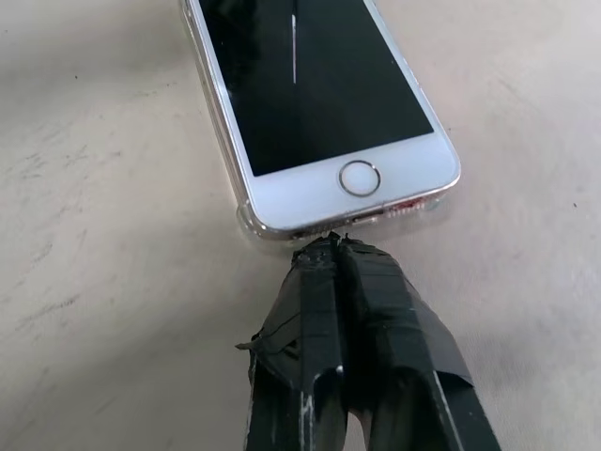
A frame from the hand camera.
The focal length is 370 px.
Determine whether the round home button seen at x=361, y=178 is narrower than 24mm. Answer in JSON. Answer: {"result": true}
